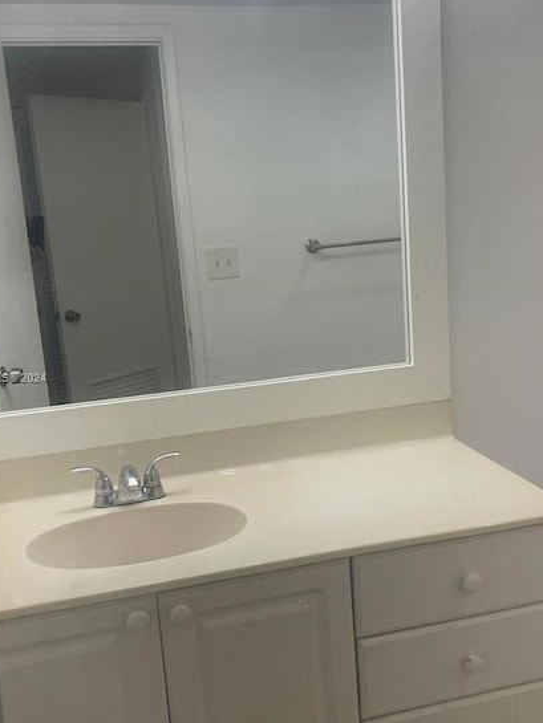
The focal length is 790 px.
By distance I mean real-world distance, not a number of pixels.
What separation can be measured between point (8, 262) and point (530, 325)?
1201 millimetres

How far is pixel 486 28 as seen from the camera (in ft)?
5.80

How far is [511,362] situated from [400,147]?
0.58 m

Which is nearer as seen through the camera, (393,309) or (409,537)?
(409,537)

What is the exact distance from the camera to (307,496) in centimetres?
156

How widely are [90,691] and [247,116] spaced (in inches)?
46.9

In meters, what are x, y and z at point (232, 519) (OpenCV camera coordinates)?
(-0.07, 0.31, 1.54)

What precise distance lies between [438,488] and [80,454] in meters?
0.75

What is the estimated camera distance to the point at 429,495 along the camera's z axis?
4.97 ft

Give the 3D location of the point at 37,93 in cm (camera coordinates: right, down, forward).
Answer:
(-47, -54, 163)

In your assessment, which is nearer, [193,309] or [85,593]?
[85,593]

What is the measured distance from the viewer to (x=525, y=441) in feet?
6.41

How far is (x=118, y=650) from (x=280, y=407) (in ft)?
2.21

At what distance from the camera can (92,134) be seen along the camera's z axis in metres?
1.65

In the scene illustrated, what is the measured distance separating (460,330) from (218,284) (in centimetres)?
58

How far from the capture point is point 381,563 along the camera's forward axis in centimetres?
134

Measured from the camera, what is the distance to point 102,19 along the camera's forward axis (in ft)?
5.35

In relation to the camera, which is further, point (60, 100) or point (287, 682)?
point (60, 100)

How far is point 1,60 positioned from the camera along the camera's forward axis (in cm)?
161

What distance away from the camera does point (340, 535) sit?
1361 millimetres

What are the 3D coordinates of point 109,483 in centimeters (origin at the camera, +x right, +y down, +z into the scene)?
(-33, 25, 160)
